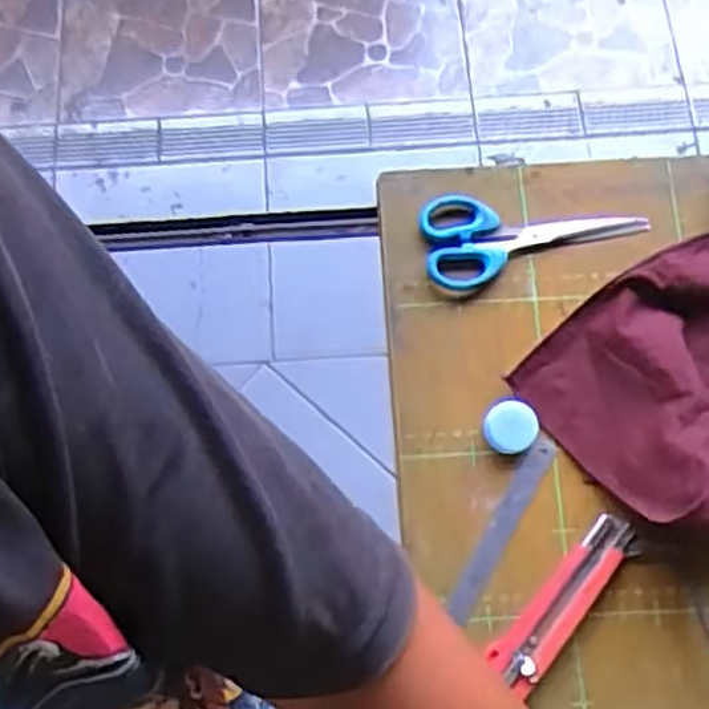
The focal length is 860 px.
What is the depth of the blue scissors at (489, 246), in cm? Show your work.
Edge pixels: (428, 202), (648, 230)
True size parallel to the image plane ≈ 15.1 cm
Size in the image = sqrt((648 - 428)^2 + (230 - 202)^2) = 222 px
Distance = focal length * true size / size in the image = 860 * 15.1 / 222 = 58.5 cm
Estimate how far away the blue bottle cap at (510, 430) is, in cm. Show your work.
Edge pixels: (510, 398), (510, 456)
True size parallel to the image plane ≈ 3.8 cm
Size in the image = 456 - 398 = 58 px
Distance = focal length * true size / size in the image = 860 * 3.8 / 58 = 56.3 cm
